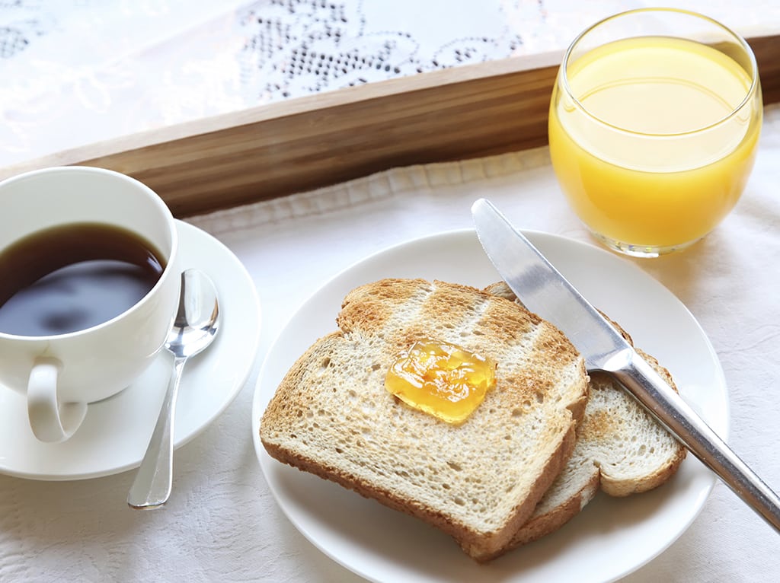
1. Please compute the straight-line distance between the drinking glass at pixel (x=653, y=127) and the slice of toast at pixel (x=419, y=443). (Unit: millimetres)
180
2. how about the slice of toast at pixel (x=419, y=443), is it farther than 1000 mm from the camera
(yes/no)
No
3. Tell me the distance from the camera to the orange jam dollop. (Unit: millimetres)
526
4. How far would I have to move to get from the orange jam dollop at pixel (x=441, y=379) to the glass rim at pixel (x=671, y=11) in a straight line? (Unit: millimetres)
208
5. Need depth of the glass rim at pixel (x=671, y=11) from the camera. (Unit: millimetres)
594
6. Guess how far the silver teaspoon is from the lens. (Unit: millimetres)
556
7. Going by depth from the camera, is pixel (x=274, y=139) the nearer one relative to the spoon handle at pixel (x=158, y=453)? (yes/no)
No
